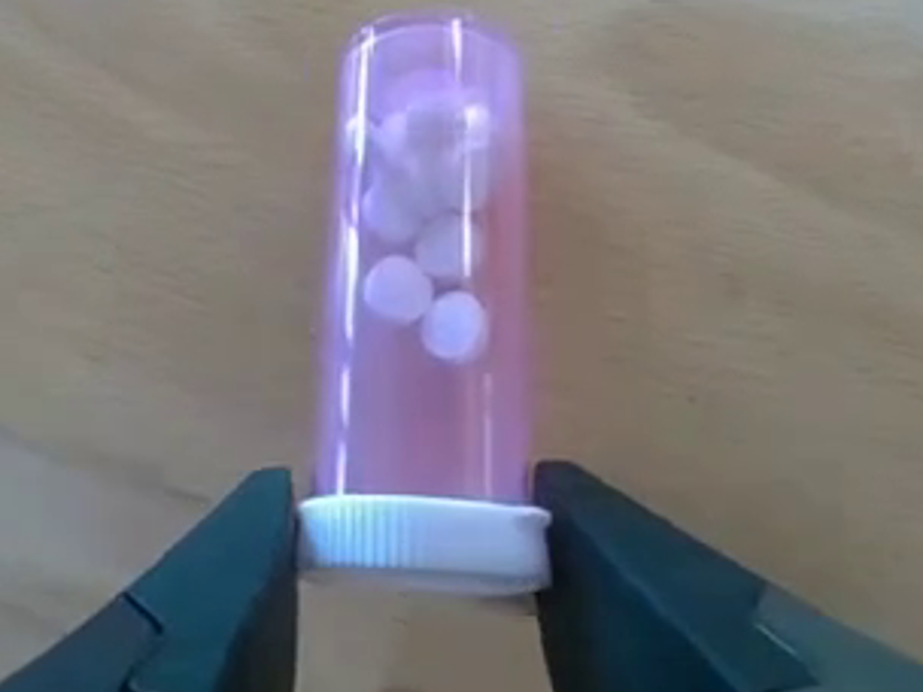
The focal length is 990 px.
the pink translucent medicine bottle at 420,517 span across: 2.3 centimeters
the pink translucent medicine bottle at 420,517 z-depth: 9.0 centimeters
